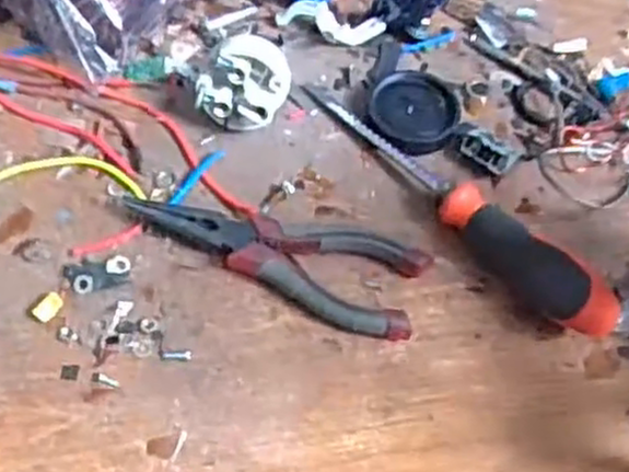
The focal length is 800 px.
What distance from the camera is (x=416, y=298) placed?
411 millimetres

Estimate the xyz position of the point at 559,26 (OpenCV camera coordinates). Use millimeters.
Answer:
(159, -135, 522)

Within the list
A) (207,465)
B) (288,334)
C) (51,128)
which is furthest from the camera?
(51,128)

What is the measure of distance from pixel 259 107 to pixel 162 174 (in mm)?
65

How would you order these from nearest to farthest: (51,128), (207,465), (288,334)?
(207,465) → (288,334) → (51,128)

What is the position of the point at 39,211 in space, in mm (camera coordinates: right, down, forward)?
(-145, -13, 425)

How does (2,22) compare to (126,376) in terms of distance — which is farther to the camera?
(2,22)

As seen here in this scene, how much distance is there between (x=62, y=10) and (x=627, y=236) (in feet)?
1.090

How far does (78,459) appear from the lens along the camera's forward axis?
0.359 m

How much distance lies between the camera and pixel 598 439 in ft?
1.246

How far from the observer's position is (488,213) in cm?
41.6

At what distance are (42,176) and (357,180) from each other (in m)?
0.172

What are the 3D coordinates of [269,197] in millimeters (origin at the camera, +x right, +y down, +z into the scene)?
(-24, -21, 435)

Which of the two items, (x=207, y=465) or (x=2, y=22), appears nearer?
(x=207, y=465)

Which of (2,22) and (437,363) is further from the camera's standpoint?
(2,22)

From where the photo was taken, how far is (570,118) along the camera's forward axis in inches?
18.86

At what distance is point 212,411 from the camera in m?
0.374

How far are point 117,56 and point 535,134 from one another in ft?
0.813

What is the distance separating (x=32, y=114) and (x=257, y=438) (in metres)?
0.227

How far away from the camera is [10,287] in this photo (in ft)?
1.313

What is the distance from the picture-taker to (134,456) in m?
0.362

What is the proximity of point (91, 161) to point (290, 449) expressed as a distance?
194 millimetres

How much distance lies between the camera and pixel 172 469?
0.359m
